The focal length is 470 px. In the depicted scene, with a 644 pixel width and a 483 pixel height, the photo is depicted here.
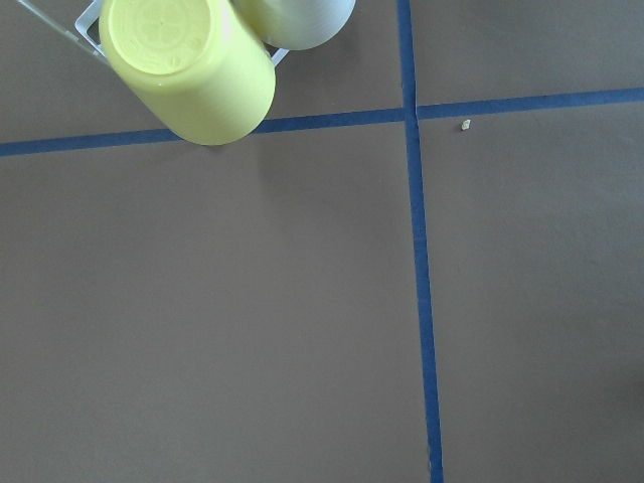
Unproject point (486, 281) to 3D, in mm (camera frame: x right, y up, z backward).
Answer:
(122, -27, -347)

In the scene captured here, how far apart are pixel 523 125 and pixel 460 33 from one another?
8.2 cm

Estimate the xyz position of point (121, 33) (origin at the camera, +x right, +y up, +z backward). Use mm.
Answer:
(-84, 88, -194)

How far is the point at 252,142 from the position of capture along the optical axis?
353mm

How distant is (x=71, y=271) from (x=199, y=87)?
0.754ft

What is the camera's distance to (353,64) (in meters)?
0.348

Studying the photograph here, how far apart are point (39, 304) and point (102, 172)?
114mm

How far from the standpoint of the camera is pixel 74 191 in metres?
0.360

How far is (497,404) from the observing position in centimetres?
34.9

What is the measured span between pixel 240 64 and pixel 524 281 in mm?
253

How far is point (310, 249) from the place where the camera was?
35.3 centimetres

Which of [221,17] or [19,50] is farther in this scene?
[19,50]

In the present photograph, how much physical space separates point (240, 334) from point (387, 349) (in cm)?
11.2

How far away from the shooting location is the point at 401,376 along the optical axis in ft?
1.155

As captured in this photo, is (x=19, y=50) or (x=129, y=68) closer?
(x=129, y=68)

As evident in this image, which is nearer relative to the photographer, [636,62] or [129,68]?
[129,68]

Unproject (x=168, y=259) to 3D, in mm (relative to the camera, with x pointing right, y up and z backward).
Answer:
(-118, -11, -358)

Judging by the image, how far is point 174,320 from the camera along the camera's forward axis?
1.178 ft

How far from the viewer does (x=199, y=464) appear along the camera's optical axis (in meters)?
0.361

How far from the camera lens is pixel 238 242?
355 mm

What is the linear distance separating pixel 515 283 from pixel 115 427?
325 mm
